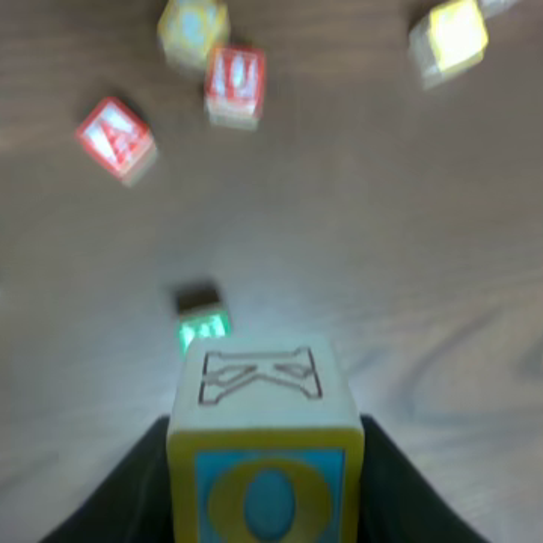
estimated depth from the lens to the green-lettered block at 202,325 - 28.2 cm
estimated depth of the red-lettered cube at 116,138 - 26.9 cm
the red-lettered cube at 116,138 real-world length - 4.6 cm
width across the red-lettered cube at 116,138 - 3.1 cm
